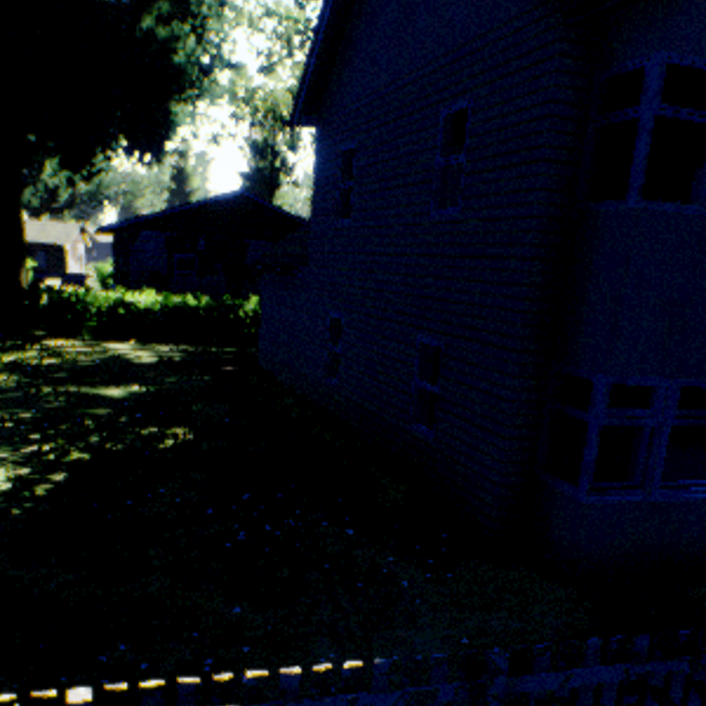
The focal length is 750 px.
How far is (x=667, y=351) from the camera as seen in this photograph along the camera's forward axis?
9348 mm

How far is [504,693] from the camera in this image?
181 inches

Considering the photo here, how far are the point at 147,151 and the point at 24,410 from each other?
2954 centimetres

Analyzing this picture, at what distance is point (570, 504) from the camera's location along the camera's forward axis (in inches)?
375

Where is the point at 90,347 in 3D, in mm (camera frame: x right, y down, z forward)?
(-9615, -55, 27582)

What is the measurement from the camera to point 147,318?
31.3 meters

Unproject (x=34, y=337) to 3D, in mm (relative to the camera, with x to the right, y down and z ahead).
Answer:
(-12267, -418, 28977)

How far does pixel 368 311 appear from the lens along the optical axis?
15.2 meters

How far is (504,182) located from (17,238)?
128 ft

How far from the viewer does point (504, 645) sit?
7.31 meters

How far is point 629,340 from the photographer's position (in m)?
9.14

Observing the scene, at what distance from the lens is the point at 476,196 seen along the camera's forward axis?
11.3 m

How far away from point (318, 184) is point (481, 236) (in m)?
8.40

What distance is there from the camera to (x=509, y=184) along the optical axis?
10474mm

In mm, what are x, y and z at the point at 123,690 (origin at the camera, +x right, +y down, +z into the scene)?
(-1247, 1834, 3817)
